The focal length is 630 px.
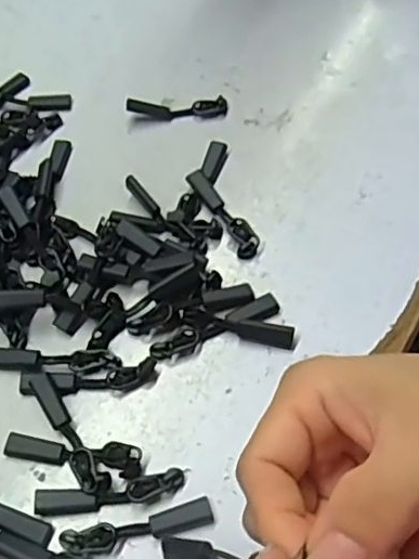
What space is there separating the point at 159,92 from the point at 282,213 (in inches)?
4.17

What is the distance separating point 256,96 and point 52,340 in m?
0.174

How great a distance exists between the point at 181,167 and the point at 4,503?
17.9cm

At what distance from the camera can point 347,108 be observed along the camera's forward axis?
1.151 ft

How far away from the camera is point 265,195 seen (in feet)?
1.043

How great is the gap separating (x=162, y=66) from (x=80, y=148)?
7.3 cm

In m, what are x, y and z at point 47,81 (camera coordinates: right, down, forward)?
(-0.094, -0.113, 0.365)

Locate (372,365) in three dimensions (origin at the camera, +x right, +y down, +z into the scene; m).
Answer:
(0.054, 0.029, 0.213)

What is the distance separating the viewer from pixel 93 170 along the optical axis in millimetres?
330

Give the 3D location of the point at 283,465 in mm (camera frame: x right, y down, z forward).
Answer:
(23, 58, 196)

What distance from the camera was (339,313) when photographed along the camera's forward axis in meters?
0.283

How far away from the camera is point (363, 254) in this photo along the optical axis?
0.985 ft

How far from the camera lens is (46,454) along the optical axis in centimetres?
24.8

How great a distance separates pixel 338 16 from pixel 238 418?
0.258m

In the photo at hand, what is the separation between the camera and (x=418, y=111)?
350 millimetres

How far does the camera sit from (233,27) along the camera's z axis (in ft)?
1.268

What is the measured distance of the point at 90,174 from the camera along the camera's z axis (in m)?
0.329

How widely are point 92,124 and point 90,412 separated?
0.548ft
